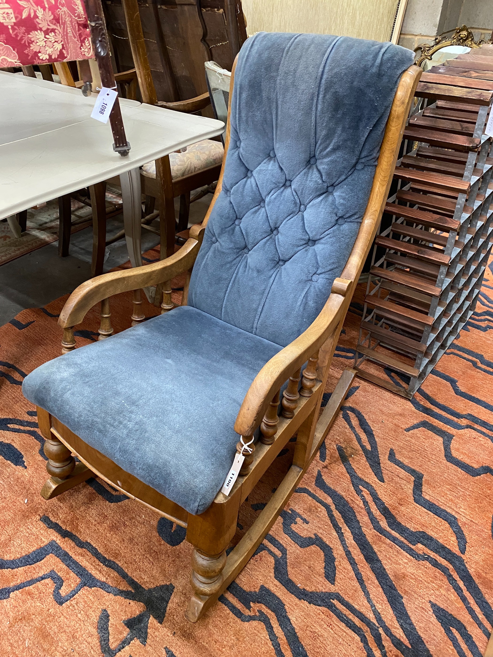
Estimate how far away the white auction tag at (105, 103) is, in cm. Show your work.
Edges: (110, 88), (98, 120)
True span ≈ 9.5 cm
Span in the image = √((110 − 98)² + (120 − 88)²) = 34 px
Focal length ≈ 470 px
Depth = focal length × true span / span in the image = 470 × 9.5 / 34 = 131.3 cm
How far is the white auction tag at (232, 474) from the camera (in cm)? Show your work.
Edges: (241, 453), (224, 494)
True span ≈ 8.3 cm
Span in the image = √((241 − 224)² + (494 − 453)²) = 44 px
Depth = focal length × true span / span in the image = 470 × 8.3 / 44 = 88.7 cm
